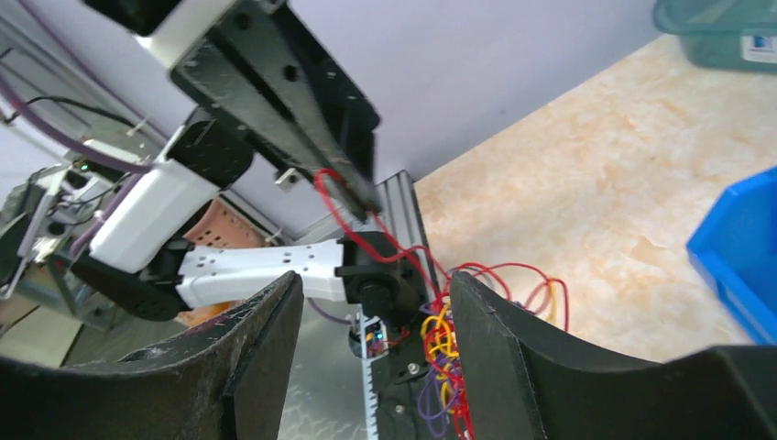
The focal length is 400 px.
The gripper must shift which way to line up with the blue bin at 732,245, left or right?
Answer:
Right
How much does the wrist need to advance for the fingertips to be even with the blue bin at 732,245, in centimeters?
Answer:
12.4 cm
